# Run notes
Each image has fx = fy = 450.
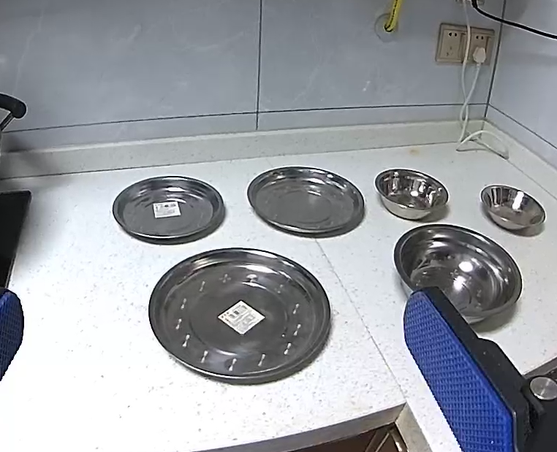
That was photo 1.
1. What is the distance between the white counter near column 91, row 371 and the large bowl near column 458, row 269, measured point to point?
About 51.6 centimetres
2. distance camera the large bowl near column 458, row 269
About 63.4 centimetres
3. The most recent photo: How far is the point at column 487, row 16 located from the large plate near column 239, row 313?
About 81.8 centimetres
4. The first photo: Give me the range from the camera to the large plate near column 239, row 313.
About 55.6 centimetres
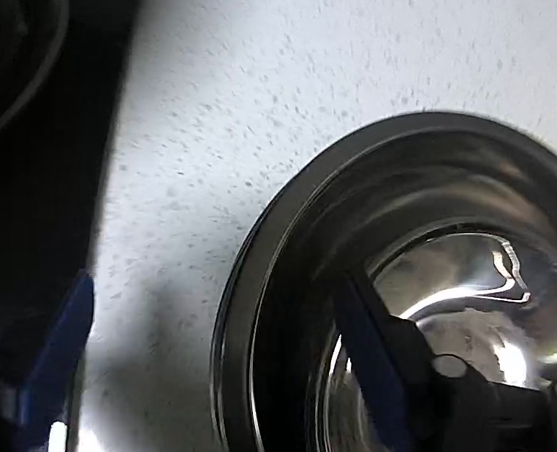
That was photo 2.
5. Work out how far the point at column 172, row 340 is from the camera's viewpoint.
About 17.6 centimetres
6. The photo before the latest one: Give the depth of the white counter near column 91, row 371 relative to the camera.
About 44.9 centimetres
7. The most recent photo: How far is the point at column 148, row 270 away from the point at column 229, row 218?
About 4.3 centimetres
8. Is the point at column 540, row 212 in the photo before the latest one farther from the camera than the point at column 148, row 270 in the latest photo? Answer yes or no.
Yes
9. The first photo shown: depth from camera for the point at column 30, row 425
About 37.3 centimetres
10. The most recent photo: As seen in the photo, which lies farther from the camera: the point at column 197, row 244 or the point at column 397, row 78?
The point at column 397, row 78
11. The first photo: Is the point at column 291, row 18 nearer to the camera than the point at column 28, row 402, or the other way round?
The point at column 28, row 402
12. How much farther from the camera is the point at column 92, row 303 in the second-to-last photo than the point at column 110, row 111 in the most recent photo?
33.0 centimetres
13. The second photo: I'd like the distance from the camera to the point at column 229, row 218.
About 19.8 centimetres
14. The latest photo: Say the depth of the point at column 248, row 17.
About 24.1 centimetres
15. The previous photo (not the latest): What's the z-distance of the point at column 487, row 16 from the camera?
About 84.0 centimetres
